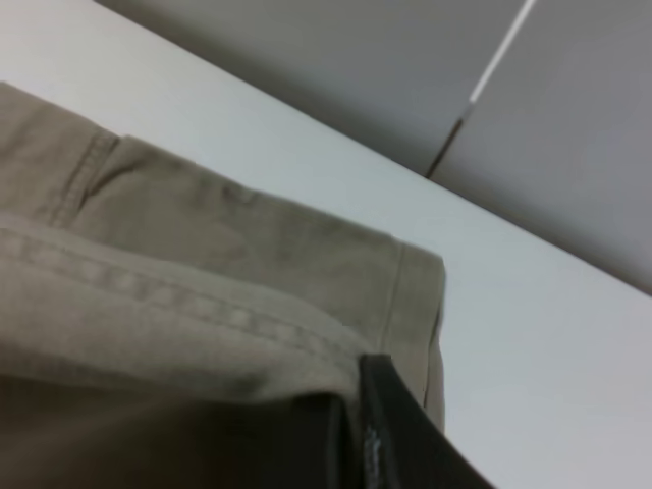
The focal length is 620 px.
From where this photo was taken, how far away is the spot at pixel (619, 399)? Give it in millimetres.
308
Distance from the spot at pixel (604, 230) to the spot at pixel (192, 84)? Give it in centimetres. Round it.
25
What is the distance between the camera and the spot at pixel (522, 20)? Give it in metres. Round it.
0.30
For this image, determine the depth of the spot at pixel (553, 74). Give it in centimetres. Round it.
31
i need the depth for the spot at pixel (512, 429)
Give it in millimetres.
288
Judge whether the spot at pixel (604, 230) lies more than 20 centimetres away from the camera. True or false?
True.
